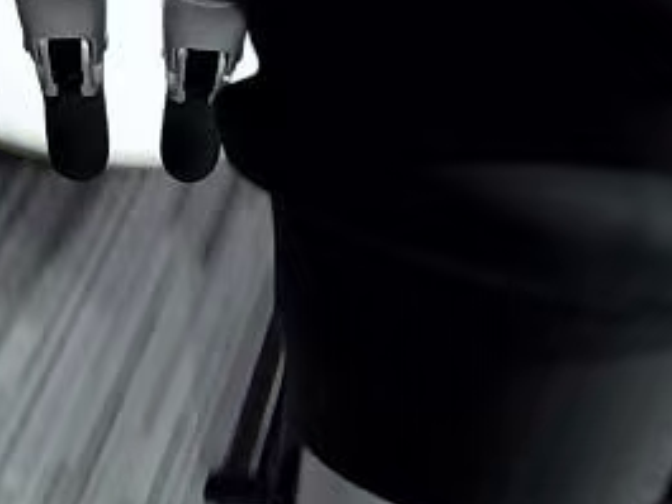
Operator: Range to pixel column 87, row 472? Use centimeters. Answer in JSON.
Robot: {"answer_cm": 83.0}
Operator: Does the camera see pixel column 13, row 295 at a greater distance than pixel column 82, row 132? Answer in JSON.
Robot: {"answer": true}
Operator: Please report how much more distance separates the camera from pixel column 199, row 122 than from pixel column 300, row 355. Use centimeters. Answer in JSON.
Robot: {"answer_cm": 10.6}
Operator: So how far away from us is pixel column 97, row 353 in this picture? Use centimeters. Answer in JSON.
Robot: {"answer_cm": 87.1}
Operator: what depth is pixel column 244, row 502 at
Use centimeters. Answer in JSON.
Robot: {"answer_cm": 96.7}
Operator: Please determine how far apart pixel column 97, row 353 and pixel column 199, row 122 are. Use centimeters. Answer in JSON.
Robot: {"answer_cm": 76.5}
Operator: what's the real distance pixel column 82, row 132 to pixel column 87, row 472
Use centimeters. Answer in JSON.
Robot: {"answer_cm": 75.1}
